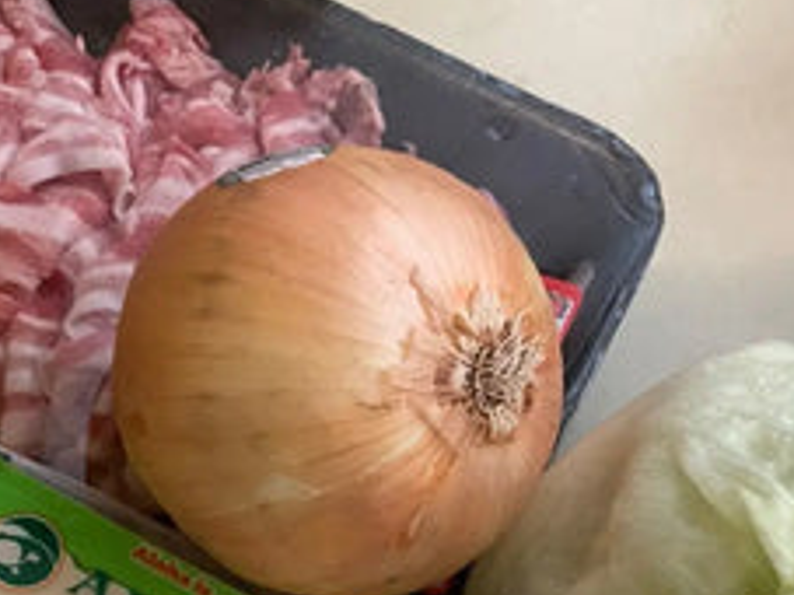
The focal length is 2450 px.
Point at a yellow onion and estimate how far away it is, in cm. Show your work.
Position in the image: (337, 376)
Opposite edges: (271, 169), (410, 589)
Apparent span = √((410 − 271)² + (589 − 169)²) = 442 px
Real span ≈ 8.6 cm
Depth = focal length × real span ÷ apparent span = 2450 × 8.6 ÷ 442 = 47.7 cm
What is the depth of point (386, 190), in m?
0.481
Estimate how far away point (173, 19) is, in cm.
58.4
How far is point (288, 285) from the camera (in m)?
0.471
